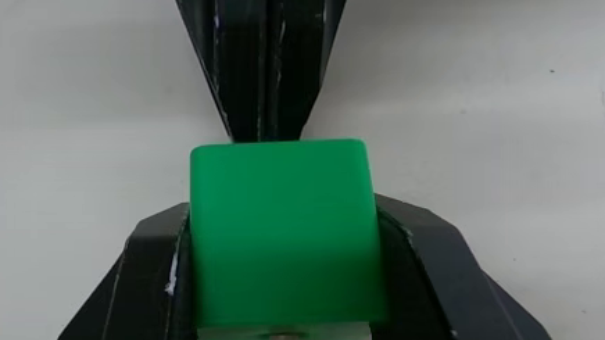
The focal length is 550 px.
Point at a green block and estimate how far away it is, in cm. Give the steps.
Pixel: (286, 229)
Opposite edges: (279, 141), (292, 332)
Apparent size = √((292 - 279)² + (332 - 141)²) = 191 px
Physical size ≈ 2.8 cm
Distance from the camera = focal length · physical size / apparent size = 550 · 2.8 / 191 = 8.1 cm
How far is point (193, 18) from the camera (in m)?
0.09
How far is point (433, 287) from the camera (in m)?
0.06
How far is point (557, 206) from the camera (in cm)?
10.3
